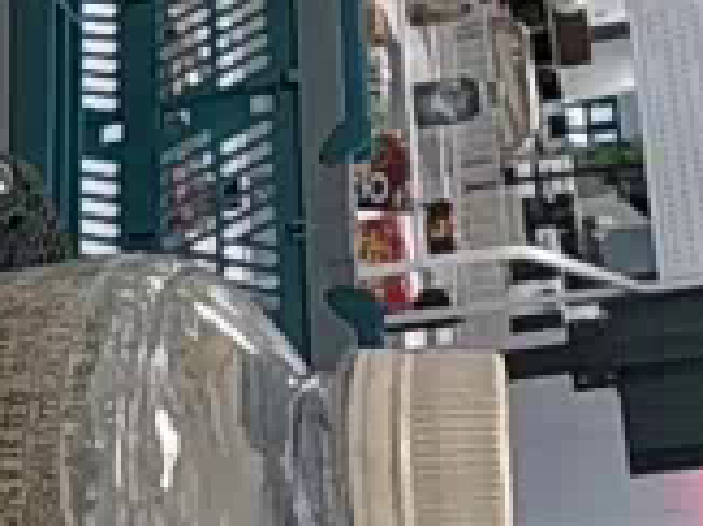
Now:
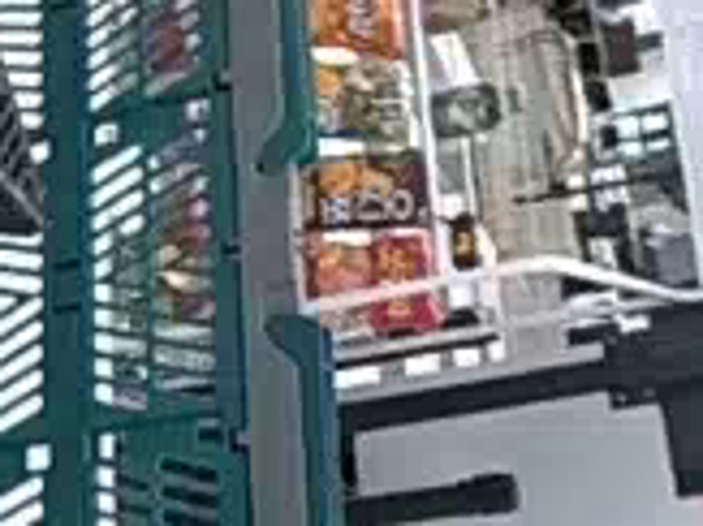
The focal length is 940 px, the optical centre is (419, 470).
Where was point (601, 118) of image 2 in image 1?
[551, 107]
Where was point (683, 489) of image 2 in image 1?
[636, 468]
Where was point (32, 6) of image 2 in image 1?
out of view
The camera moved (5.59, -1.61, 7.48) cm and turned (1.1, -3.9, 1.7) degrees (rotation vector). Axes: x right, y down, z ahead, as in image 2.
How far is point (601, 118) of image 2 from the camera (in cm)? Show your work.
In image 1: (551, 107)
Lens distortion: small
Without the rotation = (551, 107) rotated by (-1.1, 3.9, -1.7) degrees = (605, 119)
Disparity in x = 605 - 601 = 4 px, too small to triangulate
Depth ≈ 767.6 cm
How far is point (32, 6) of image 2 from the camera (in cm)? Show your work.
In image 1: out of view, so can't triangulate
Depth ≈ 53.2 cm
